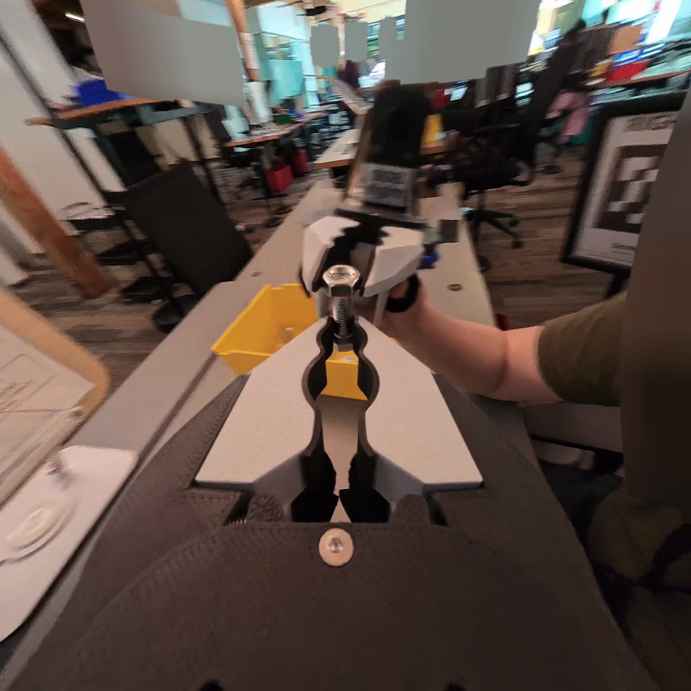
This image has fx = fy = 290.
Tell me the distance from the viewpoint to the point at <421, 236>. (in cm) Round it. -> 19cm
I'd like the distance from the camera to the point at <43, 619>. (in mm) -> 329mm
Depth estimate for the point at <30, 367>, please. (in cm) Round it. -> 35cm
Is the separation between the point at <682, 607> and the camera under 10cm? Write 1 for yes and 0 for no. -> 0
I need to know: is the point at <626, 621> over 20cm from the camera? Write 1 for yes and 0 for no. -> 1
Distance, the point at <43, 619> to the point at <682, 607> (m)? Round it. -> 0.65m
